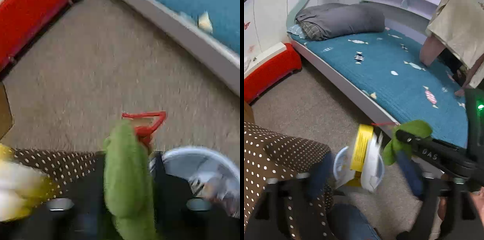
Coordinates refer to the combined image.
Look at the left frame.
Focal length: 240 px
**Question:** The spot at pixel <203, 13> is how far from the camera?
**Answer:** 381 mm

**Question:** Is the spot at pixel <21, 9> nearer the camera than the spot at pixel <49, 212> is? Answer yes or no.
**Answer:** no

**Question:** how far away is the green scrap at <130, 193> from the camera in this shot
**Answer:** 80 mm

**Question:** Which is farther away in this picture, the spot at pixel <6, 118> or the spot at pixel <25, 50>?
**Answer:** the spot at pixel <25, 50>

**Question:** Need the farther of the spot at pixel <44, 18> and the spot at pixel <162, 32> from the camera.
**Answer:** the spot at pixel <44, 18>

